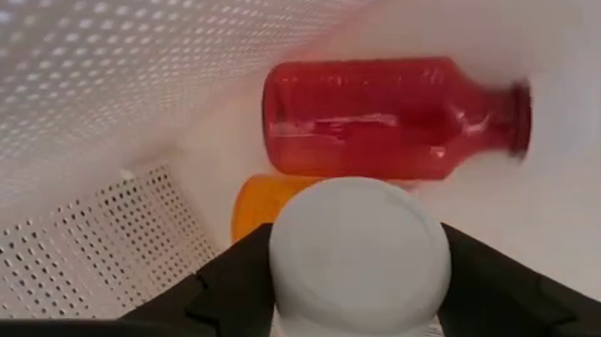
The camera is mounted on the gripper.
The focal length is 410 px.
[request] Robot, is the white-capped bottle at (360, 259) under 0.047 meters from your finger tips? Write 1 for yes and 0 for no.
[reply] 1
